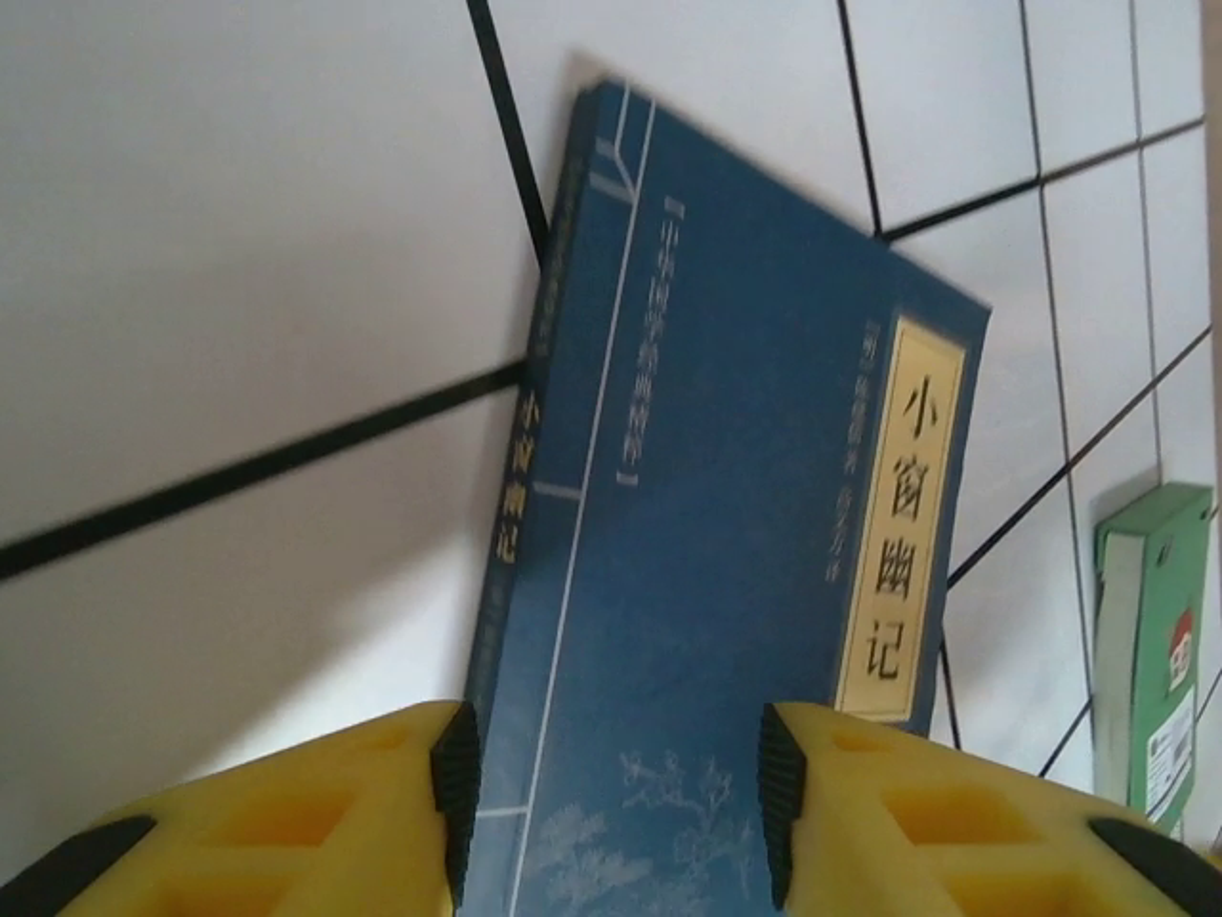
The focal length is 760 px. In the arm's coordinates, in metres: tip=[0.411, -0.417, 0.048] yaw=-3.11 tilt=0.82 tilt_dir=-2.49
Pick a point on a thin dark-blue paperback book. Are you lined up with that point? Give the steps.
Thin dark-blue paperback book: pixel (726, 574)
Spot straight below the gripper: (506, 689)
Gap right in the picture ~ 0.046 m
Gap up in the picture ~ 0.013 m
Picture right, in the arm's axes = (cos(yaw), sin(yaw)) = (cos(-3.11), sin(-3.11)) = (-1.000, -0.032)
Picture up, in the arm's axes = (-sin(yaw), cos(yaw)) = (0.032, -1.000)
Move = gap right * picture right + gap up * picture up = 0.046 * (-1.000, -0.032) + 0.013 * (0.032, -1.000) = (-0.046, -0.014) m
Goal = tip + move = (0.411, -0.417) + (-0.046, -0.014) = (0.365, -0.431) m
Length of the move = sqrt((-0.046)**2 + (-0.014)**2) = 0.048 m
Lined up (within 0.02 m)? 0.048 >= 0.02, so no
